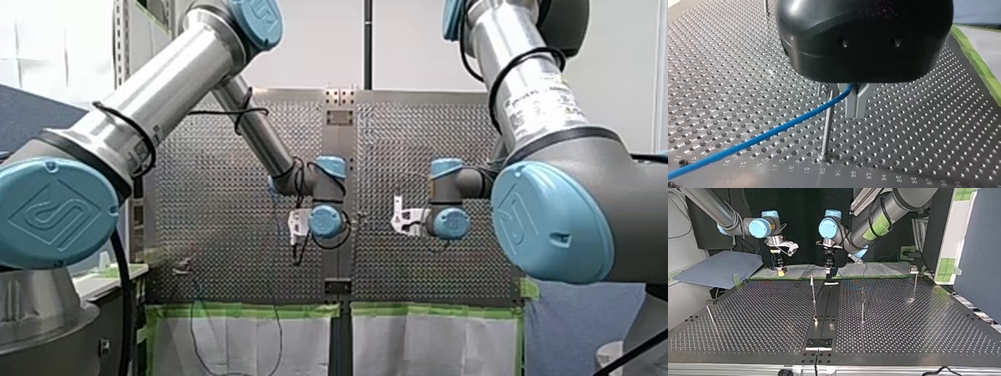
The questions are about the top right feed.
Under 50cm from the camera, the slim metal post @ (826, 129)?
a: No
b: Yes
b

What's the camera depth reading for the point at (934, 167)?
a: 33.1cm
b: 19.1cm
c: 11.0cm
a

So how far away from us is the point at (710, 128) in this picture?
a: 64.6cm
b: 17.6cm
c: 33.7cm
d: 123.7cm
c

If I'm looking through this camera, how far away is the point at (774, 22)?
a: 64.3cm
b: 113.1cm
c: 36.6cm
a

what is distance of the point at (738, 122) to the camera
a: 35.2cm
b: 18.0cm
a

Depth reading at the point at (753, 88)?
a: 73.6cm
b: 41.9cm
b

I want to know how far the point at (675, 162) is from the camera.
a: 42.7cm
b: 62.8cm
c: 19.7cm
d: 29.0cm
d

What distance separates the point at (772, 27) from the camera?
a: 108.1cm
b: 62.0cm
b

